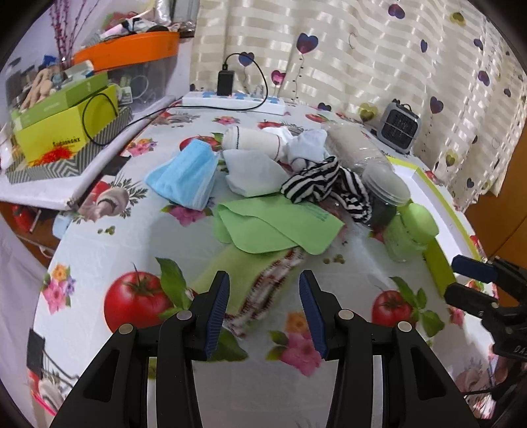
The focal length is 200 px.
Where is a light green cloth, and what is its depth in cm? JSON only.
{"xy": [266, 223], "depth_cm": 17.3}
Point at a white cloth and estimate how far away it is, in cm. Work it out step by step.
Location: (255, 174)
Edges: (228, 174), (282, 168)
Span in the image = sqrt((282 - 228)^2 + (174 - 168)^2) = 54 px
Physical span: about 6.1 cm
Depth = focal length * physical span / span in the image = 200 * 6.1 / 54 = 22.6 cm
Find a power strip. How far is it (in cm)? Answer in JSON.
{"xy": [275, 106], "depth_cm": 43.6}
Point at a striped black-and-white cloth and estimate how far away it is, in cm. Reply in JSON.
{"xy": [326, 178], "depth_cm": 18.5}
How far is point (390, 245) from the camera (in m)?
0.211
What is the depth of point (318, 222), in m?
0.175
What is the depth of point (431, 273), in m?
0.205
